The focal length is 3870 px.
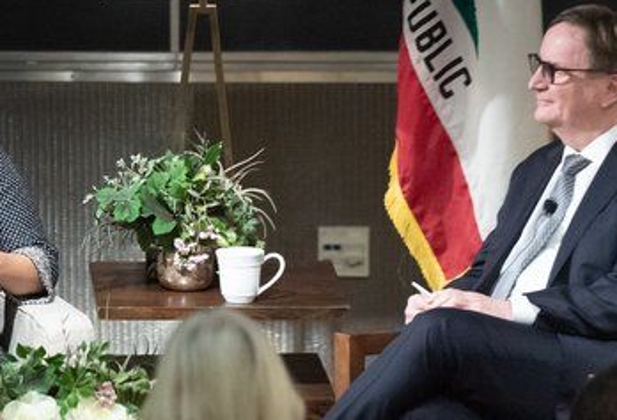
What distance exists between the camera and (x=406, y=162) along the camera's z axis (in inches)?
396

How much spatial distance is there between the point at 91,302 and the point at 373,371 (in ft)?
11.6

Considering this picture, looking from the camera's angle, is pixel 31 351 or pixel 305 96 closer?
pixel 31 351

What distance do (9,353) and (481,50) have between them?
220 cm

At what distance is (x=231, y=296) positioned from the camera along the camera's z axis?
8567 millimetres

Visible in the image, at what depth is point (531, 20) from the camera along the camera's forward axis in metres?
9.95

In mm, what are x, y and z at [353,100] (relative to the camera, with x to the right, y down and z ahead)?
(126, -307, 10849)

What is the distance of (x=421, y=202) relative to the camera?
10.1 meters

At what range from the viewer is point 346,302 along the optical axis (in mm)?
8700

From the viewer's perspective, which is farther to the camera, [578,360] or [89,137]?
[89,137]

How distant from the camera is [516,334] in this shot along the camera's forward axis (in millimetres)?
7664

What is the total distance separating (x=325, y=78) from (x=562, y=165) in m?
2.57

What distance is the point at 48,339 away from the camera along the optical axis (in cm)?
796

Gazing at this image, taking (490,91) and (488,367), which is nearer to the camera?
(488,367)

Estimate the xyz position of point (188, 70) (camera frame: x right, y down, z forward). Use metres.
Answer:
(-0.30, -0.35, 9.77)

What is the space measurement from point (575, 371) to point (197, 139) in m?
3.15

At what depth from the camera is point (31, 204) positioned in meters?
8.19

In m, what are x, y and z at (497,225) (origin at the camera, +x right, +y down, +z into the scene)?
(0.42, 0.04, 8.59)

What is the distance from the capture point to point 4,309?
8.22 meters

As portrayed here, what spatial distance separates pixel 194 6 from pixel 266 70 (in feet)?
4.87

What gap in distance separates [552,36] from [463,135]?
1880 mm
